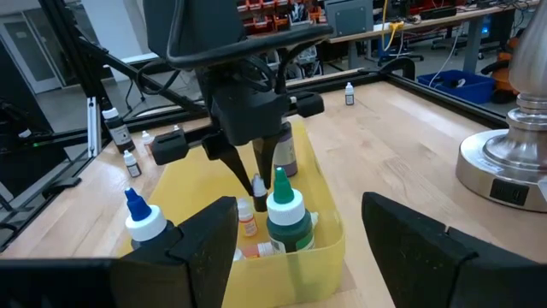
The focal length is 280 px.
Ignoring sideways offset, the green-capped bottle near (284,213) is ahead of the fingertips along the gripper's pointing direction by 0.07 m.
